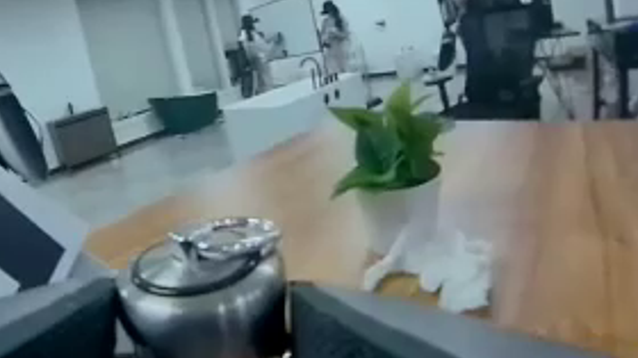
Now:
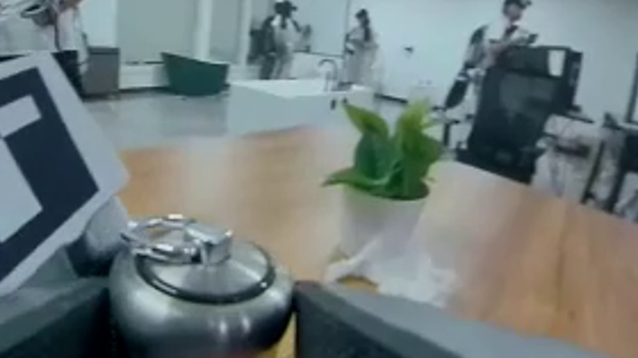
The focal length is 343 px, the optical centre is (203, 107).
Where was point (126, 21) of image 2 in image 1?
[105, 79]
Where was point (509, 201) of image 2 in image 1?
[524, 144]
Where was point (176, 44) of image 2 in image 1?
[160, 87]
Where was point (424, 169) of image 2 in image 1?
[429, 147]
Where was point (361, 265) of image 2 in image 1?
[397, 261]
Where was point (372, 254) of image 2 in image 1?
[404, 246]
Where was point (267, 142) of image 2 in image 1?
[274, 159]
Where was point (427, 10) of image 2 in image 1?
out of view
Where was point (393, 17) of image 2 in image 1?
out of view
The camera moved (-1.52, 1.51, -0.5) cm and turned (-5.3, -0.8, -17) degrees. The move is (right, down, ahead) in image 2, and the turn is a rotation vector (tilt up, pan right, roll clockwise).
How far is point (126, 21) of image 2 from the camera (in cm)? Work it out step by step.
In image 1: (105, 79)
Lens distortion: small
With the camera's turn undone = (105, 79) rotated by (5.3, 0.8, 17) degrees = (126, 20)
Shift in y = 20 - 21 = -1 px, too small to triangulate
Depth ≈ 444.8 cm
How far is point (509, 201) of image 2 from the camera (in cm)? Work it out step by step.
In image 1: (524, 144)
Lens distortion: too large to triangulate
Depth ≈ 52.0 cm
